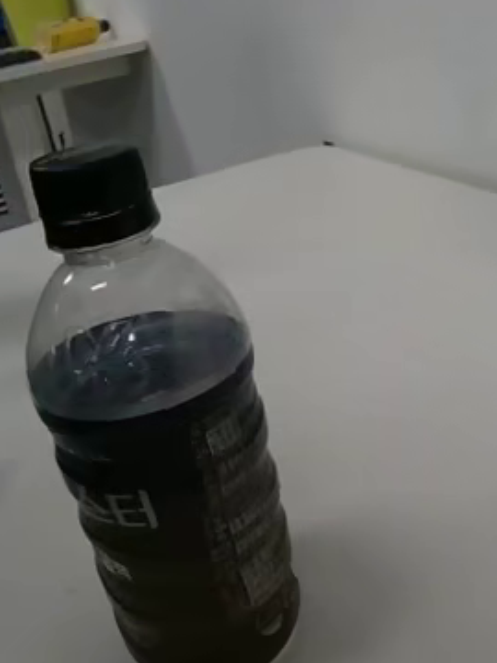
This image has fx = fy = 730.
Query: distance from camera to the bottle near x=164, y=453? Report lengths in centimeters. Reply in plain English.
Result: 20.3 centimetres from the camera.
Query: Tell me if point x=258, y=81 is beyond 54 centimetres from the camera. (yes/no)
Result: Yes
